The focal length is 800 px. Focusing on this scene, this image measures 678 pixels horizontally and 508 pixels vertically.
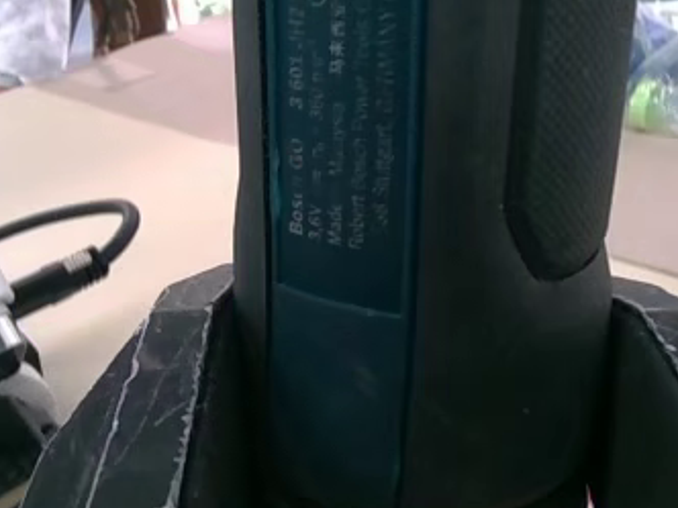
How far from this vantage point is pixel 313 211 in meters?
0.067

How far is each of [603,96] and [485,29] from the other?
12 millimetres

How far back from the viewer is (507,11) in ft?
0.193

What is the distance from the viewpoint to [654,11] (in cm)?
64.1

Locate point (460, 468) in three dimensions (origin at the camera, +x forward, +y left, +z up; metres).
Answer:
(0.073, -0.011, -0.019)

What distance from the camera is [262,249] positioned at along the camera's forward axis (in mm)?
71

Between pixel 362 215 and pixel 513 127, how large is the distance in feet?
0.045

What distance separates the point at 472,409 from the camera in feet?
0.230

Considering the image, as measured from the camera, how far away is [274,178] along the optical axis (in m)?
0.067

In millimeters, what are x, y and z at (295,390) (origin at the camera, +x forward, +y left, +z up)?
(74, 4, -12)

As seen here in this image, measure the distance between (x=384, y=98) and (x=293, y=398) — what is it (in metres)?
0.029

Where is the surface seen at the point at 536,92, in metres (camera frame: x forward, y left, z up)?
(0.061, -0.015, 0.012)

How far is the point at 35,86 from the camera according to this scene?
0.777 m

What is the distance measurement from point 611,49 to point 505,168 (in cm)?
1.3

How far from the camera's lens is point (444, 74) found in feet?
0.197

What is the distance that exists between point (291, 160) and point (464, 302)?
0.018m

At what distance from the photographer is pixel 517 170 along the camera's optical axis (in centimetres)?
6.3
